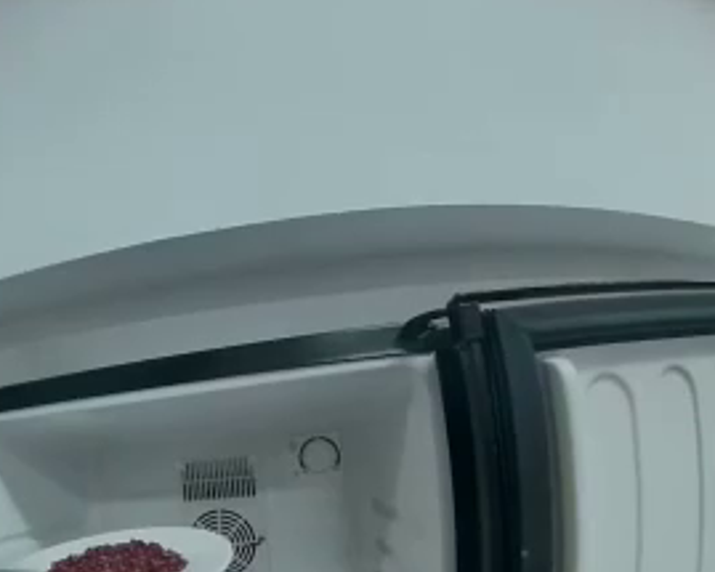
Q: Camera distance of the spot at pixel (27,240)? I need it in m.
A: 0.472 metres
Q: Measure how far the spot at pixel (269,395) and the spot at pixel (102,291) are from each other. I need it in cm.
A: 46.5 centimetres
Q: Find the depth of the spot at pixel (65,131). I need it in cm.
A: 55.8 centimetres
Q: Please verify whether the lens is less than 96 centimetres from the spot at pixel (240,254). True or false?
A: true
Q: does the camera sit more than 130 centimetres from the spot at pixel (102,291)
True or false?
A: false
